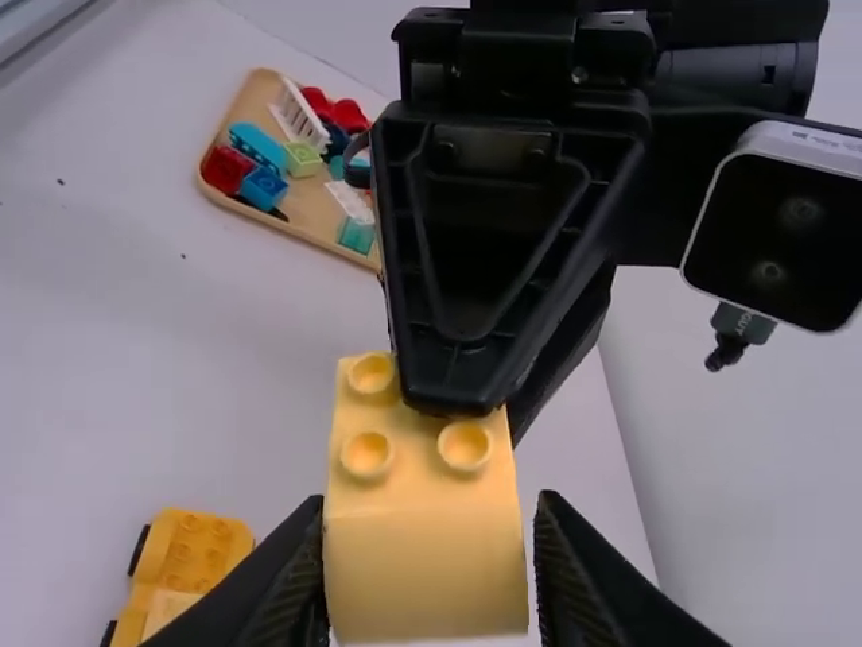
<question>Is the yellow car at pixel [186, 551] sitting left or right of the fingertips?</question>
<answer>Left.</answer>
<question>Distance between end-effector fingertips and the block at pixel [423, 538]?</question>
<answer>11 millimeters.</answer>
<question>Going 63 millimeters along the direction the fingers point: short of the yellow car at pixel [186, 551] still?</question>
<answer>Yes.</answer>
